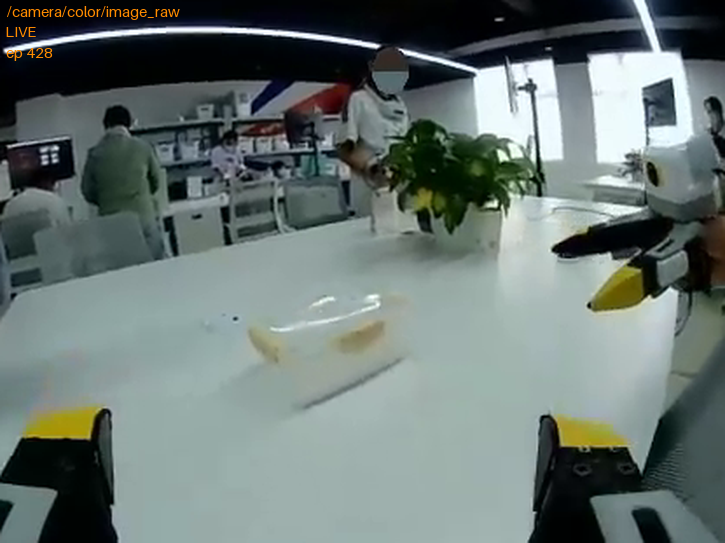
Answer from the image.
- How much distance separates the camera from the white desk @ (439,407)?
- about 14.1 inches
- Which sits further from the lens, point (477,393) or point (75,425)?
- point (477,393)
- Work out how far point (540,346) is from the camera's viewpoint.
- about 17.6 inches
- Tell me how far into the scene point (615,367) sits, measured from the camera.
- about 14.4 inches
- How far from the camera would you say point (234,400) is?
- about 14.9 inches
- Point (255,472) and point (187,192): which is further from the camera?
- point (187,192)
